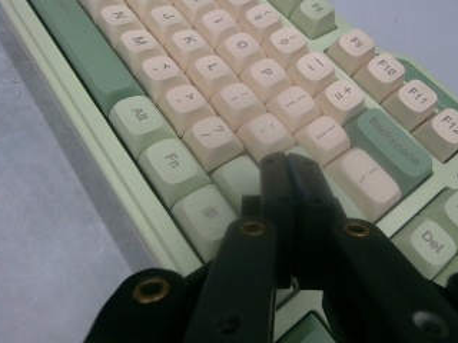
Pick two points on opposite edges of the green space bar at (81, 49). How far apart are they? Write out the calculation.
Real size ≈ 1.7 cm
Edges: (68, 59), (102, 37)
Size in the image = √((102 - 68)² + (59 - 37)²) = 40 px
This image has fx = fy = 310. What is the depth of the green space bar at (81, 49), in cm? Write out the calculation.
Depth = focal length · real size / size in the image = 310 · 1.7 / 40 = 13.2 cm
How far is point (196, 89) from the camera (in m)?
0.133
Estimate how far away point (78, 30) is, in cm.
13.2
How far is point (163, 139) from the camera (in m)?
0.114
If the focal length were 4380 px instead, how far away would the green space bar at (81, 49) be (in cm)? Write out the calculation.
Depth = focal length · real size / size in the image = 4380 · 1.7 / 40 = 186.2 cm
